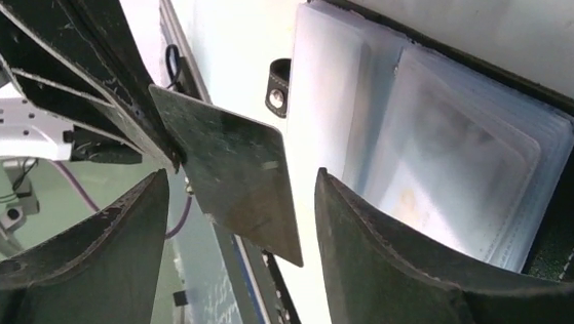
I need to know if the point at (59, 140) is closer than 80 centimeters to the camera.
Yep
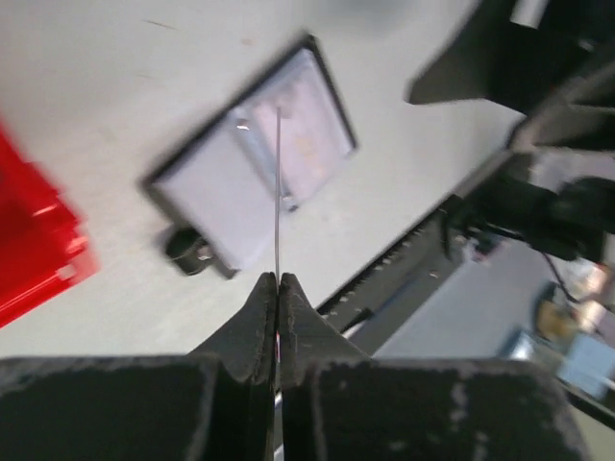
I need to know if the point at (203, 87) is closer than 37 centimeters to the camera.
Yep
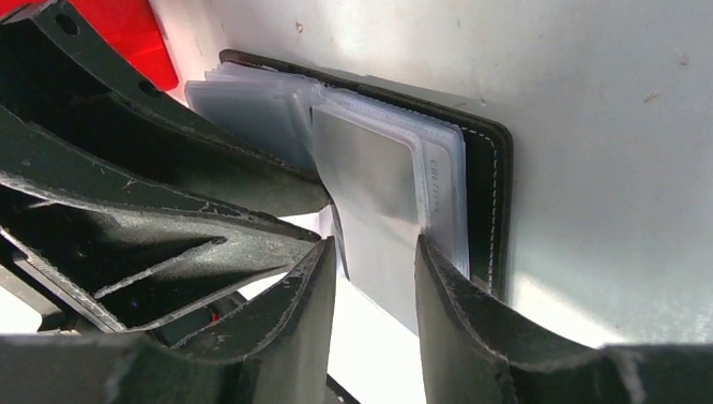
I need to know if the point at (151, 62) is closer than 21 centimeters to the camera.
Nope
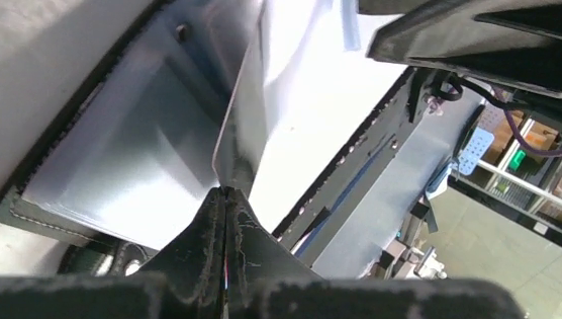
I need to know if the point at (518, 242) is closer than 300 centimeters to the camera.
Nope
